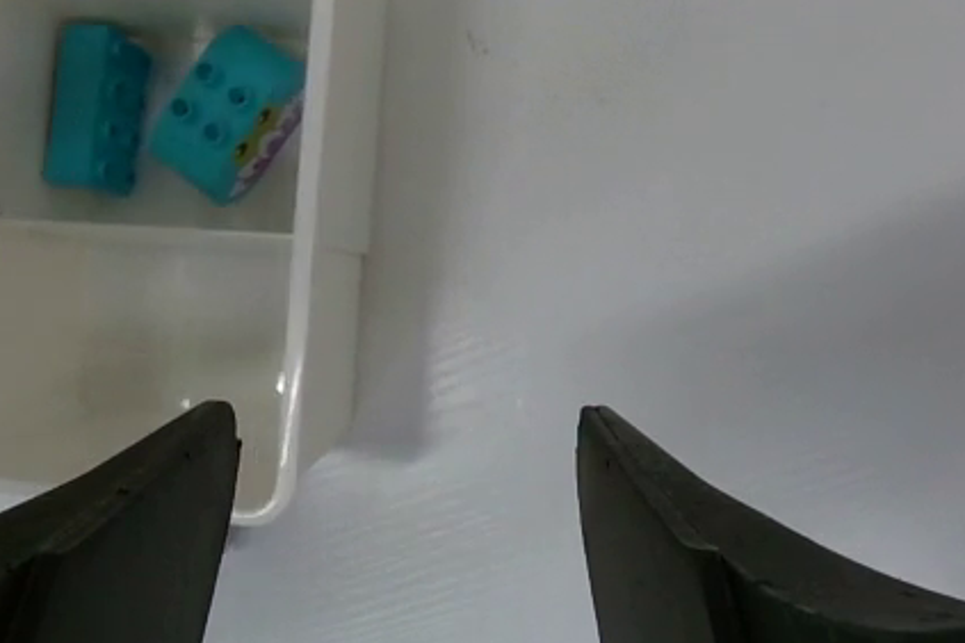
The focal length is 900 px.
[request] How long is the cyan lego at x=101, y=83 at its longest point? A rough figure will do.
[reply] Around 6 centimetres
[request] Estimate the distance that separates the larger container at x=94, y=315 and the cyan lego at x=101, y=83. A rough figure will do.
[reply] Around 10 centimetres
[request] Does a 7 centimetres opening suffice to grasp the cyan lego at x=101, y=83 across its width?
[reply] Yes
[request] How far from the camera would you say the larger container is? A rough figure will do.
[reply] Around 38 centimetres
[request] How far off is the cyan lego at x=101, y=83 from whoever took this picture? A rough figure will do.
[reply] Around 35 centimetres
